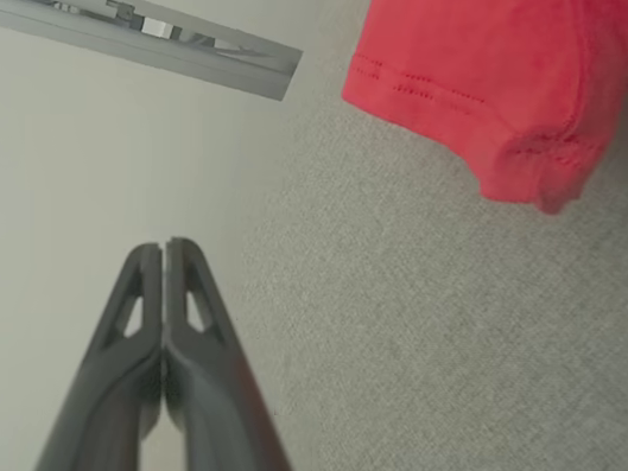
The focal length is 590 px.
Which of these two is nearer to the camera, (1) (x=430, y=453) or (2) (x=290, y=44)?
(1) (x=430, y=453)

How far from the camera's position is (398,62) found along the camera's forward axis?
19.7 centimetres

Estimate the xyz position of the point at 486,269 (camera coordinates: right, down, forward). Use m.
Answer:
(0.059, 0.011, 0.233)

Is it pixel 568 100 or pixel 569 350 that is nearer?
pixel 568 100

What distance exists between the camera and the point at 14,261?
0.634m

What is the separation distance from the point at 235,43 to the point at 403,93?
1.366ft

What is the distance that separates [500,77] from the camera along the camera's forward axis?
161mm

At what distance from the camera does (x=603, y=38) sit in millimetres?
129

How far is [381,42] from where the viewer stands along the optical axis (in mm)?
204

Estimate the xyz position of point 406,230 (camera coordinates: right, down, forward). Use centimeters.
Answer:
(3.8, -0.3, 27.6)

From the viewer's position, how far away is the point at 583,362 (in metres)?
0.197

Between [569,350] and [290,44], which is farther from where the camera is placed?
[290,44]

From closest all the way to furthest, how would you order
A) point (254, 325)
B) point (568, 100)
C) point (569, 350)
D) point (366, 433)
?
point (568, 100)
point (569, 350)
point (366, 433)
point (254, 325)

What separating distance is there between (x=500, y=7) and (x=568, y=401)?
0.116 m

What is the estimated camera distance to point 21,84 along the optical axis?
526 millimetres

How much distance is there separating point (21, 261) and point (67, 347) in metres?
0.141

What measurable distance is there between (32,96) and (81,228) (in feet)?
0.553

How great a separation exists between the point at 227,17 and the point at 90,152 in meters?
0.203

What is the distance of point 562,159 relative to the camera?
14.3 cm

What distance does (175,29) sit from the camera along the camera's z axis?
54.8 cm

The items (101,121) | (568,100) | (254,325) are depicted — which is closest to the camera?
(568,100)

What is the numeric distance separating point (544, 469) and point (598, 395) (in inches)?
1.17

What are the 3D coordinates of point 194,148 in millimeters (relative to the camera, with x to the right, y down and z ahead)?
(-128, -92, 624)
